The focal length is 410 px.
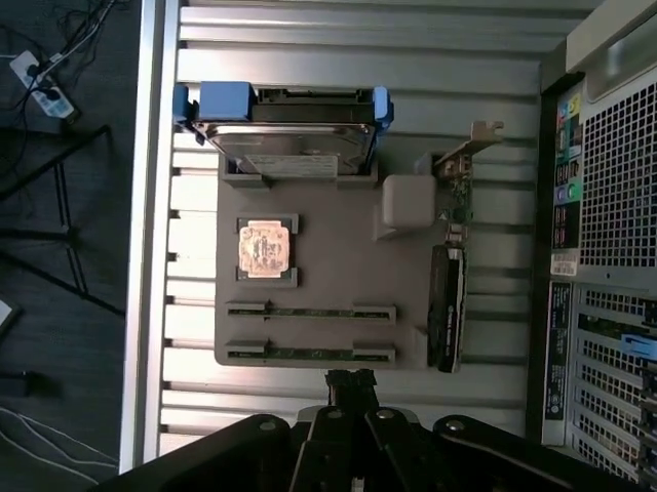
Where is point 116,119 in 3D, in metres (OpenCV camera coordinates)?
(-0.641, -0.401, 1.219)

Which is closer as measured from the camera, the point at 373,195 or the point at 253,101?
the point at 253,101

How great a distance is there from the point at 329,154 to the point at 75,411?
1.35 m

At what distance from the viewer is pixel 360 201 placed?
0.36m

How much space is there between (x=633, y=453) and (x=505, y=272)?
157 mm

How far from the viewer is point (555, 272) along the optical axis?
33.7cm

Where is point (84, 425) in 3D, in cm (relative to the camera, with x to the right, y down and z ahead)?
(-74.2, 53.5, 122.2)

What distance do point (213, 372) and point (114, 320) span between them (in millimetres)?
1003

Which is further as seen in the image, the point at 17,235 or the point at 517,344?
the point at 17,235

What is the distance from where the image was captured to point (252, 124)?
21.7 centimetres

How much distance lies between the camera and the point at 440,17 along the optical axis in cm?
36.8

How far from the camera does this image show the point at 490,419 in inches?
14.24

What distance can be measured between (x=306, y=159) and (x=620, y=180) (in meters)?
0.21

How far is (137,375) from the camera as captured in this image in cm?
37.2

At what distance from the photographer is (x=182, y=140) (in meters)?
0.37

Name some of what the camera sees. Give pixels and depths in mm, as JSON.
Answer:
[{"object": "ram", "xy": [309, 312], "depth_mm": 351}]

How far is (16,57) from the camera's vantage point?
1.21m

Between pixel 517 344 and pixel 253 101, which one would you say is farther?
pixel 517 344
